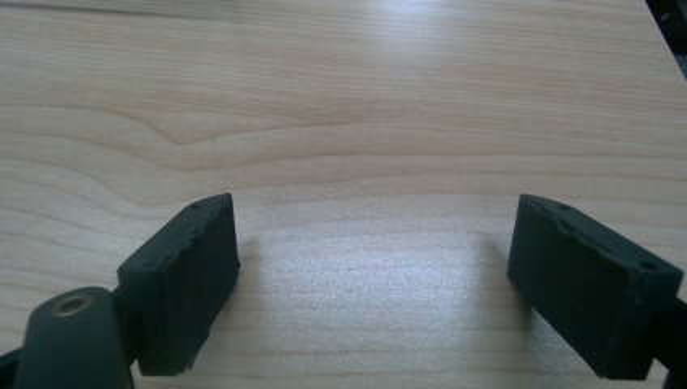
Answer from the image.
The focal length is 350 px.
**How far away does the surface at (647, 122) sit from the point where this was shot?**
roughly 13.3 cm

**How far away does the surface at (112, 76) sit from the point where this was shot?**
roughly 14.1 cm

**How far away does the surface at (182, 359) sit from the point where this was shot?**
roughly 6.5 cm

